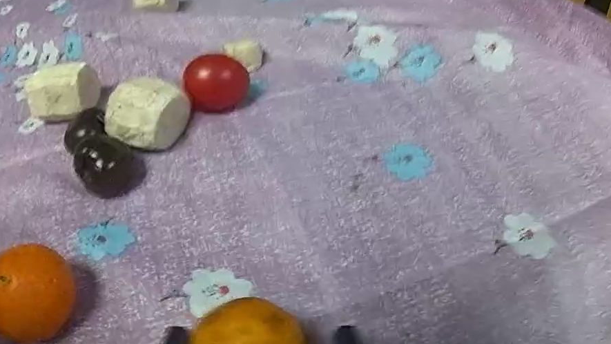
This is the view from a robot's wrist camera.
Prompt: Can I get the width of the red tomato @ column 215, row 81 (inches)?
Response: 1.2 inches

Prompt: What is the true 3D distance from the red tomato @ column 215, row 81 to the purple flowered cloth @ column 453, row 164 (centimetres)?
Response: 10.8 centimetres

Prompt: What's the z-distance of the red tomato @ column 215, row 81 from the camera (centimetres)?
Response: 18.0 centimetres

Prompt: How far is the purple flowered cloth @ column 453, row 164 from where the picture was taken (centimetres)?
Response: 15.8 centimetres

